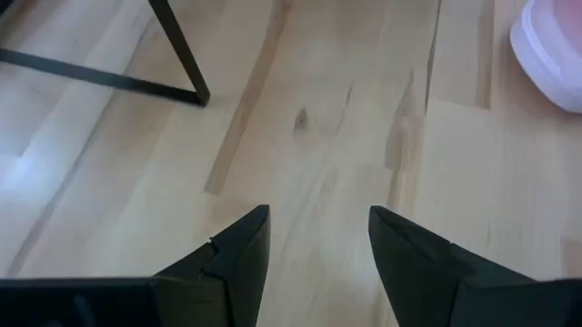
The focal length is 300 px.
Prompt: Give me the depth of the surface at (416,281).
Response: About 7.4 centimeters

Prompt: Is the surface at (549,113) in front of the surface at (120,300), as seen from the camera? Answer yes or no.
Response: No

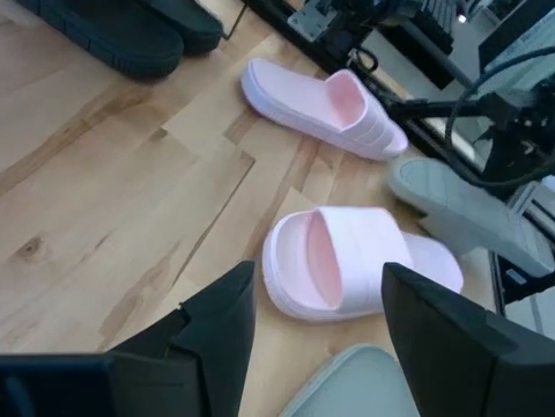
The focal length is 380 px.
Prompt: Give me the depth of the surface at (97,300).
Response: About 23.3 centimeters

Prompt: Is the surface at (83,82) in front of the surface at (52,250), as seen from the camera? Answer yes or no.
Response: No

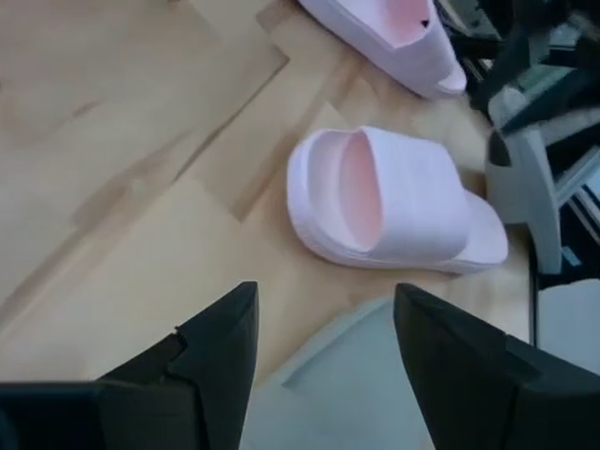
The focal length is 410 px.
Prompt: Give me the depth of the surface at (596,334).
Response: About 304.0 centimeters

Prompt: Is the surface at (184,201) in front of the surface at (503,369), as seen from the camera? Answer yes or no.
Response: No

